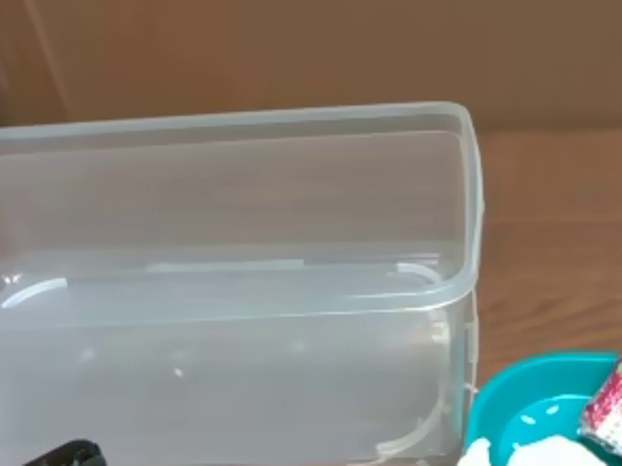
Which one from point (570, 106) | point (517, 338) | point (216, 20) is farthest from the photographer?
point (216, 20)

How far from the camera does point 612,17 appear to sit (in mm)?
528

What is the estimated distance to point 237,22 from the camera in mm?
633

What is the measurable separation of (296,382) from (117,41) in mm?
507

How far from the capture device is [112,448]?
314mm

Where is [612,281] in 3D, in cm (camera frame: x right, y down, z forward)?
(18.1, 2.9, 38.7)

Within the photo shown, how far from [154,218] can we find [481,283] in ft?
0.682

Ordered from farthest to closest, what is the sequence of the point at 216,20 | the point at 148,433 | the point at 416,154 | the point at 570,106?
the point at 216,20
the point at 570,106
the point at 416,154
the point at 148,433

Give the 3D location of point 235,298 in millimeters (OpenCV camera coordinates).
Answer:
(-44, 40, 435)

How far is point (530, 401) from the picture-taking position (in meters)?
0.312

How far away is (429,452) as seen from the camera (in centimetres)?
28.4

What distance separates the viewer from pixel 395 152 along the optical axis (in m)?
0.396

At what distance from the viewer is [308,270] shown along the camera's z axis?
44.2cm

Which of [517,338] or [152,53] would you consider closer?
[517,338]

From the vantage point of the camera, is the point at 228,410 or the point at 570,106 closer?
the point at 228,410

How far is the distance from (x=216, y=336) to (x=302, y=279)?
0.178 m

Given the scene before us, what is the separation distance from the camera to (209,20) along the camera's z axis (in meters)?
0.640

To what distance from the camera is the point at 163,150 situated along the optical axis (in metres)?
0.425

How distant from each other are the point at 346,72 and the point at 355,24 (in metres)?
0.045

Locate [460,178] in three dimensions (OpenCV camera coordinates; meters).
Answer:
(0.075, -0.027, 0.334)

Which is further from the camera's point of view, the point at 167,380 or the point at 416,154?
the point at 416,154

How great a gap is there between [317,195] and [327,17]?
245 mm

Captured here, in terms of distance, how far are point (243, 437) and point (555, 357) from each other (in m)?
0.148
